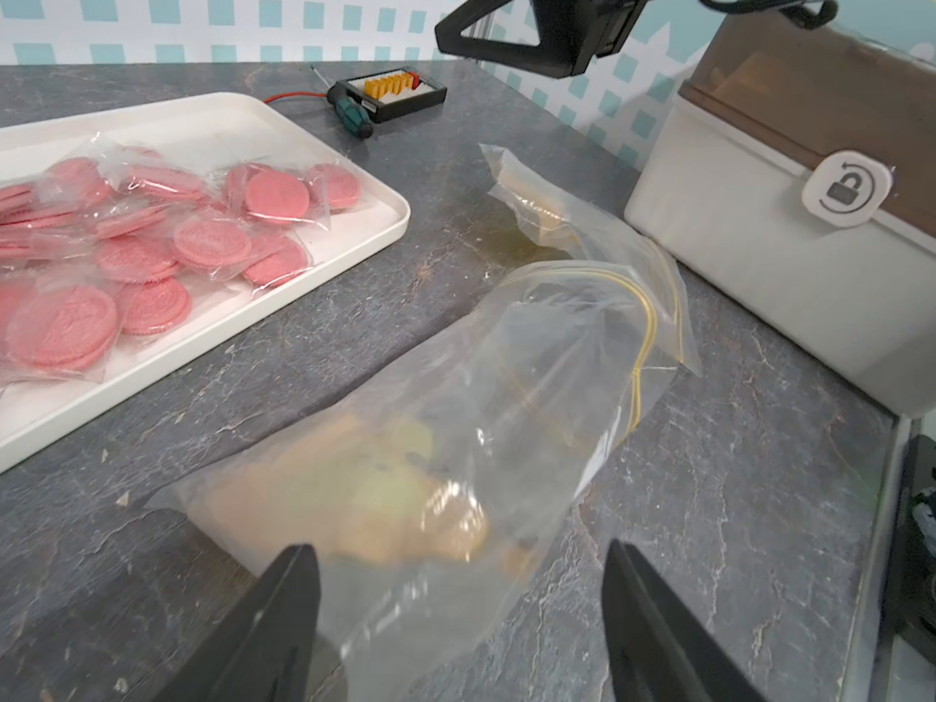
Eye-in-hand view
Query: Please report the distance between the lens and the pink cookies at [62, 328]. I need it in cm. No need to be exact. Number only.
Result: 23
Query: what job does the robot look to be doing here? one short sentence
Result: It seems to be handling clear zip bags on a table, possibly packing wrapped items into them.
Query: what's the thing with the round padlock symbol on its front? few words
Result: a white bin with a brown lid
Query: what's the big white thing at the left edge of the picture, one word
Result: tray
Query: Is it a move to the right to line the TCP up with the pink cookies at [62, 328]? (Y/N)
Result: N
